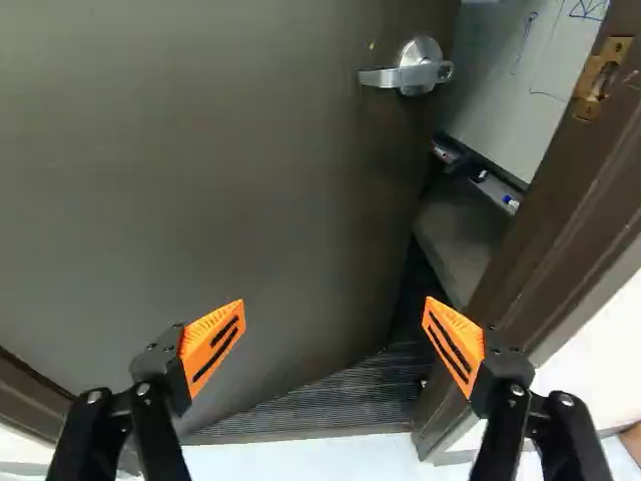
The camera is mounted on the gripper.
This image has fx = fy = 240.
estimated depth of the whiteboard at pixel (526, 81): 64.9 cm
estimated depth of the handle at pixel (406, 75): 34.5 cm
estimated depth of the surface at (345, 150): 44.6 cm
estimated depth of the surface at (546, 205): 27.6 cm
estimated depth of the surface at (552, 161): 26.7 cm
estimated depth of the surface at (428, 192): 154.5 cm
